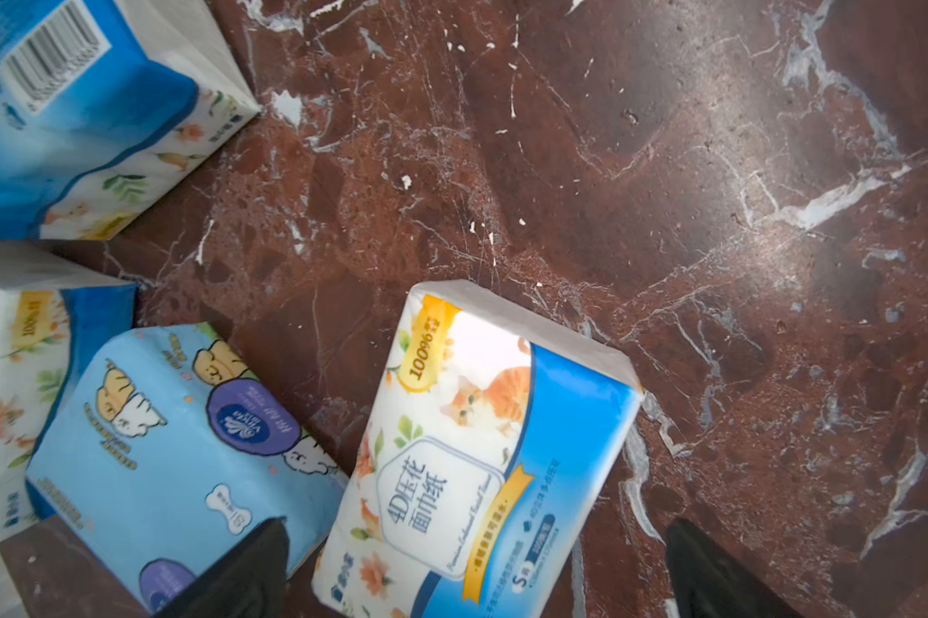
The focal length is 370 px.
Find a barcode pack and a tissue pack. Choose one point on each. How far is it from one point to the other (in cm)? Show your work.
Barcode pack: at (103, 94), depth ≈ 15.0 cm
Tissue pack: at (506, 408), depth ≈ 12.7 cm
Difference across the image ≈ 19.7 cm
Depth difference = 15.0 − 12.7 = 2.3 cm
Total distance = √(difference across the image² + depth difference²) = √(19.7² + 2.3²) = 19.8 cm
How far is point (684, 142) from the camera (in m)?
0.171
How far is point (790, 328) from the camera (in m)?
0.172
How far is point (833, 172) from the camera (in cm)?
16.2
